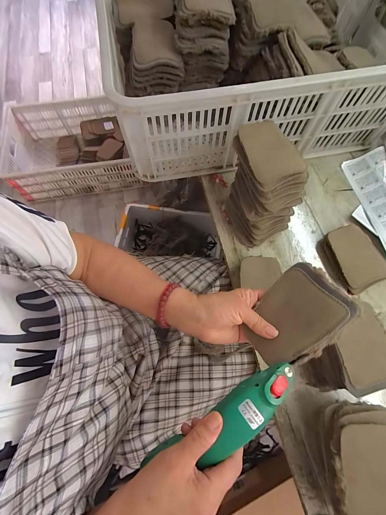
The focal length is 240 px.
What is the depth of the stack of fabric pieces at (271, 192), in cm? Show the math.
Edges: (268, 120), (254, 246)
True span ≈ 23.6 cm
Span in pixels = sqrt((268 - 254)^2 + (246 - 120)^2) = 127 px
Distance from the camera = focal length * true span / span in pixels = 240 * 23.6 / 127 = 44.6 cm
